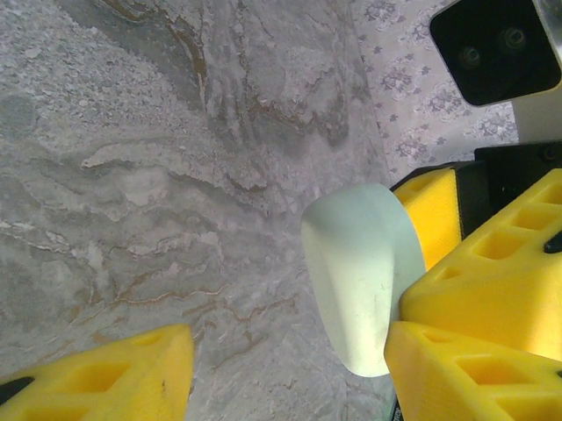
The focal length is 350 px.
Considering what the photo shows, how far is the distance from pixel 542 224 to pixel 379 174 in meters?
0.41

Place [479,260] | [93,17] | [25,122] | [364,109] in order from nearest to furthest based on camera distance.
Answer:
[479,260], [25,122], [93,17], [364,109]

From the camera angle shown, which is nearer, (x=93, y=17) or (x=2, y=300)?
(x=2, y=300)

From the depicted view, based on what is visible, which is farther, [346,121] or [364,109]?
[364,109]

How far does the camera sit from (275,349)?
0.21m

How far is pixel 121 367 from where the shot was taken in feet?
0.23

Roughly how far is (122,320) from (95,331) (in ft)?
0.03

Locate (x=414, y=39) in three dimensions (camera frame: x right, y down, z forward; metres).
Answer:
(0.208, -0.275, 0.548)

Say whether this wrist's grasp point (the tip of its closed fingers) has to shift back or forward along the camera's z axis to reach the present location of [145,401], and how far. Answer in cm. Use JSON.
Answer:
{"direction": "back", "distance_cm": 2.8}

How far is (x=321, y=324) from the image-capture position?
26.1 centimetres

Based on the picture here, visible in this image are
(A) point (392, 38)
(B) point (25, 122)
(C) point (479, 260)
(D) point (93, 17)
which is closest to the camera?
(C) point (479, 260)

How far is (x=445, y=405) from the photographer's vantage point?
2.45 inches

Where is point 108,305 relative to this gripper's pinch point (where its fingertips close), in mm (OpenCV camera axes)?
(-65, -1, 30)

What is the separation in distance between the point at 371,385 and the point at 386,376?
0.05 meters

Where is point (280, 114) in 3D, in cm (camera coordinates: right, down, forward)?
(-0.4, -7.3, 26.2)

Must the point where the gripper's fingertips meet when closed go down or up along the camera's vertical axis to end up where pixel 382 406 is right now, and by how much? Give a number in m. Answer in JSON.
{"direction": "down", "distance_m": 0.163}

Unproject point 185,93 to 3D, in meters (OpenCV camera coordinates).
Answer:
(-0.051, -0.060, 0.176)

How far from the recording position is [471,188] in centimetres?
14.2

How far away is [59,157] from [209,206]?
7.4 centimetres

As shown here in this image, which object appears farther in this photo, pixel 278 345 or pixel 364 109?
pixel 364 109

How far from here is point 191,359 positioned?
0.09 m

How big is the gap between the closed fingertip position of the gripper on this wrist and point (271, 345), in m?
0.12

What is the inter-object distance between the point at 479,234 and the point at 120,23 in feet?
0.53

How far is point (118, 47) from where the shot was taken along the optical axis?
14.5 centimetres

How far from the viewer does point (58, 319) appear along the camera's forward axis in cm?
10.8

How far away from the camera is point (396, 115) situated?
587 mm

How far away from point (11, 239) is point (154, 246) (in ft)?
0.17
